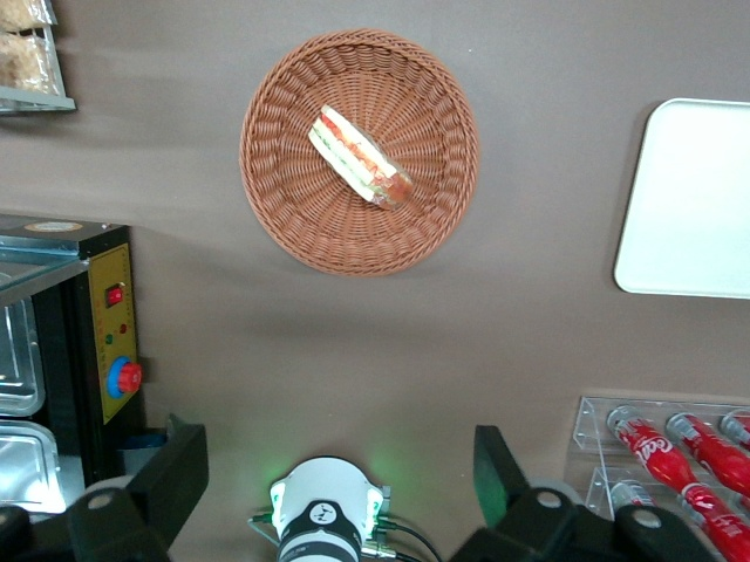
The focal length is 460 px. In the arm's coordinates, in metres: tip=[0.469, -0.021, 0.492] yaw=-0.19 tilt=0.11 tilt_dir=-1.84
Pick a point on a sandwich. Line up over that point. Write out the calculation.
Sandwich: pixel (358, 159)
Spot straight below the gripper: (369, 229)
Gap right in the image ~ -0.010 m
Gap up in the image ~ 0.093 m
Image right, in the arm's axes = (cos(yaw), sin(yaw)) = (cos(-0.19), sin(-0.19)) = (0.982, -0.189)
Image up, in the arm's axes = (-sin(yaw), cos(yaw)) = (0.189, 0.982)
Move = gap right * image right + gap up * image up = -0.010 * (0.982, -0.189) + 0.093 * (0.189, 0.982) = (0.008, 0.093) m
Goal = tip + move = (0.469, -0.021) + (0.008, 0.093) = (0.477, 0.072) m
Length of the move = sqrt(0.008**2 + 0.093**2) = 0.093 m
Lined up before the move (within 0.02 m)? 0.093 >= 0.02, so no
